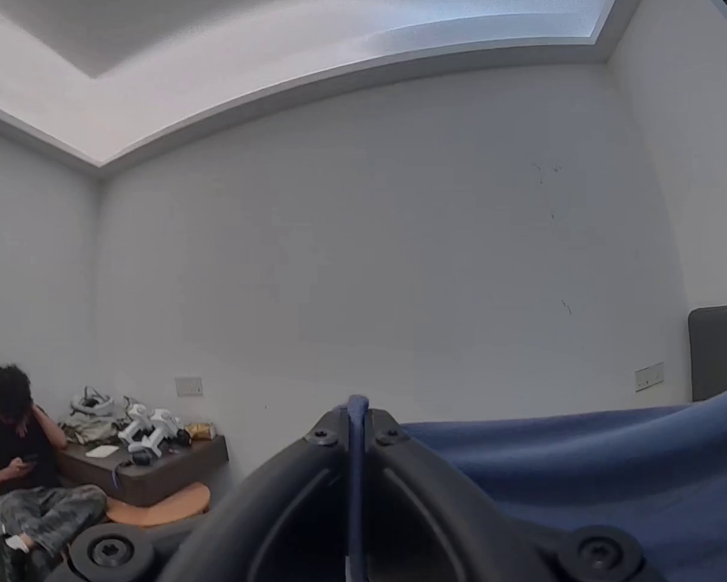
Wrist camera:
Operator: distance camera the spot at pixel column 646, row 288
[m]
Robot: 1.197 metres
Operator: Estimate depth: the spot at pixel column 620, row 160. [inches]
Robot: 49.4 inches
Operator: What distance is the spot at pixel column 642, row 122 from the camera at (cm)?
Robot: 118.9 centimetres
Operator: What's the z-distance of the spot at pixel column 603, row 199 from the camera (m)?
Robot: 1.266 metres
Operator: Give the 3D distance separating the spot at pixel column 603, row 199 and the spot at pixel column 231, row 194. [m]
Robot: 1.802 metres
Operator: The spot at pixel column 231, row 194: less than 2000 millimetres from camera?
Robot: yes
